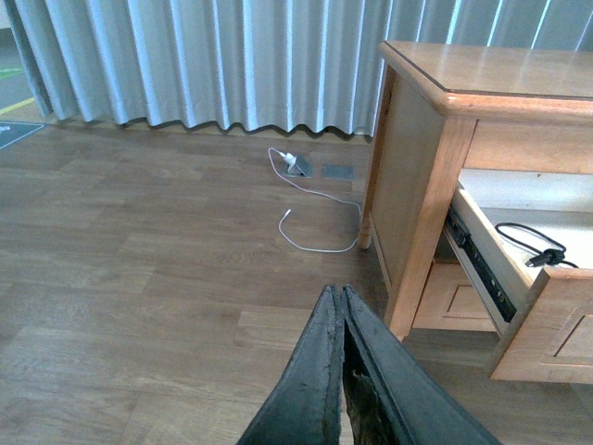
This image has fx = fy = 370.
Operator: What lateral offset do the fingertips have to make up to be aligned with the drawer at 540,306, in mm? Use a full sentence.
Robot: Compared with the fingertips, the drawer at 540,306 sits off to the side by 197 millimetres right.
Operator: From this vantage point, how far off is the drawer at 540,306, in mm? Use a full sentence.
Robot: The image puts the drawer at 540,306 at a depth of 309 millimetres.
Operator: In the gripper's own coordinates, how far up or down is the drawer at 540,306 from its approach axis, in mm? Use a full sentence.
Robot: Looking through the wrist camera, the vertical separation between the gripper's forward line and the drawer at 540,306 is 143 millimetres down.
